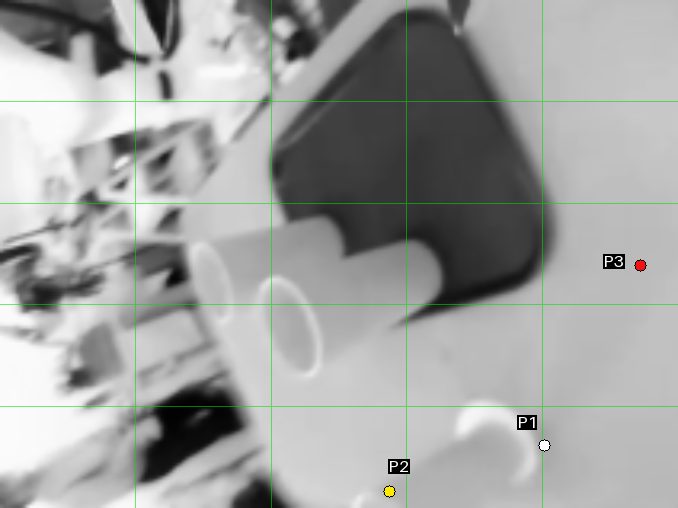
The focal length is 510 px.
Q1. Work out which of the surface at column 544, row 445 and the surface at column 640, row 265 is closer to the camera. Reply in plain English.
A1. The surface at column 640, row 265 is closer to the camera.

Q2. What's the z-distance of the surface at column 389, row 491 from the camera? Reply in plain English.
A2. It's 0.402 m away.

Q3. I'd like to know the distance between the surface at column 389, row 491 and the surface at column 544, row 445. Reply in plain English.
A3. Around 0.159 m, point to point.

